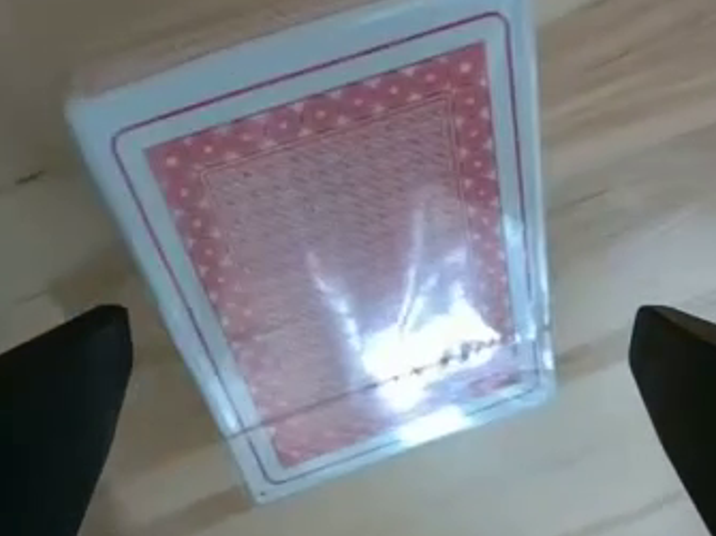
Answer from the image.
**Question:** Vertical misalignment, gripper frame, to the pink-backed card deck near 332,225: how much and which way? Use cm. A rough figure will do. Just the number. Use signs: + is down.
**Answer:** -1

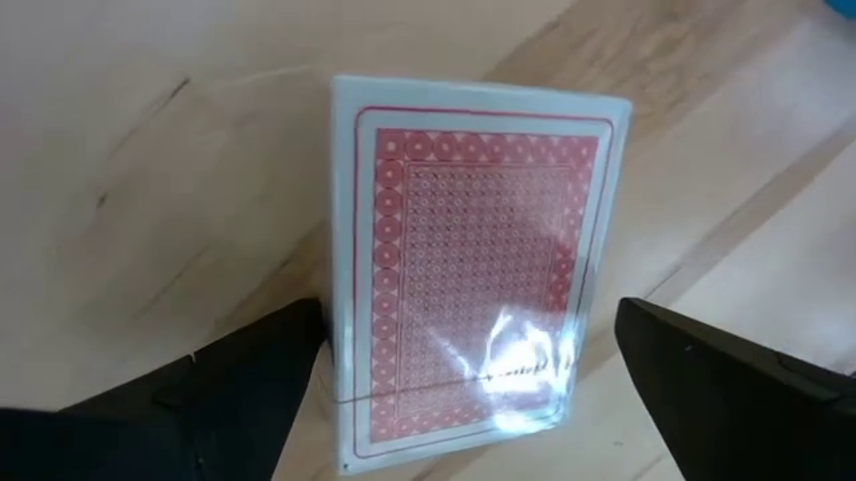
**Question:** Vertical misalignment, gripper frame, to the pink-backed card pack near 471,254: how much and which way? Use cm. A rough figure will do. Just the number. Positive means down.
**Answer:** -2

